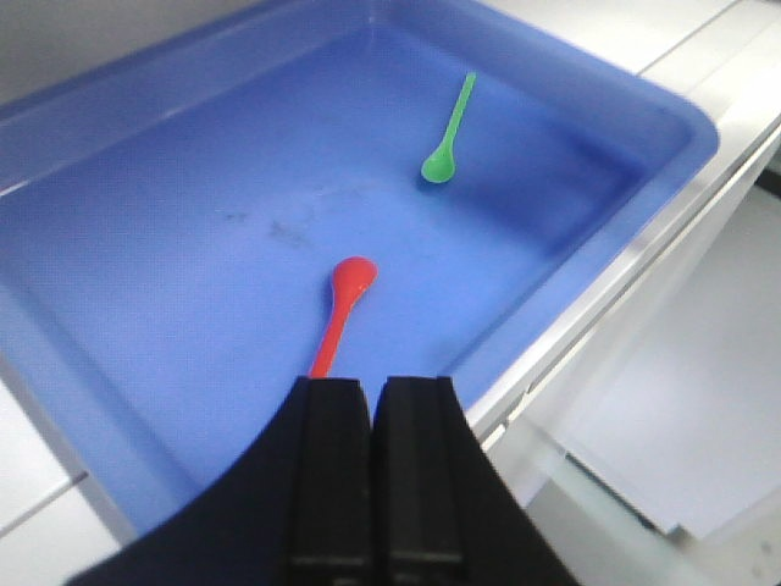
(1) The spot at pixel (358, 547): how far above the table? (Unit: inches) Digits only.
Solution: 5.5
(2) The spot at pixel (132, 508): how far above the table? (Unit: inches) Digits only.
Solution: 1.3
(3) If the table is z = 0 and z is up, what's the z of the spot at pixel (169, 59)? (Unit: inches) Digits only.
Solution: 1.2
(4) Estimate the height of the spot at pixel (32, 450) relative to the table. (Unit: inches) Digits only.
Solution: 0.0
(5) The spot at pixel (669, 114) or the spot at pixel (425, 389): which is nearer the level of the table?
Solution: spot at pixel (669, 114)
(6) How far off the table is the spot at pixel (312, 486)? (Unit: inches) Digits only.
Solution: 5.4
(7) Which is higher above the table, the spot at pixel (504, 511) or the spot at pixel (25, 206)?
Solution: spot at pixel (504, 511)
